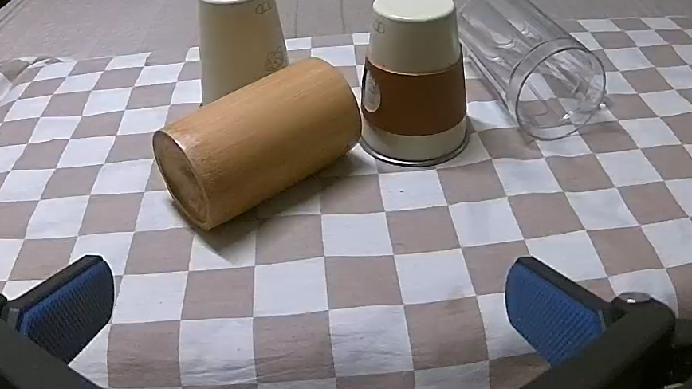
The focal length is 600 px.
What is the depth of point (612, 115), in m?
0.427
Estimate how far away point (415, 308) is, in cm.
30.0
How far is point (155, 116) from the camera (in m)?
0.476
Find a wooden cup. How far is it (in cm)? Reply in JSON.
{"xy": [286, 125], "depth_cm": 36.1}
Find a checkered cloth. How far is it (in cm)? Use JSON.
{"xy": [348, 301], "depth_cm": 30.5}
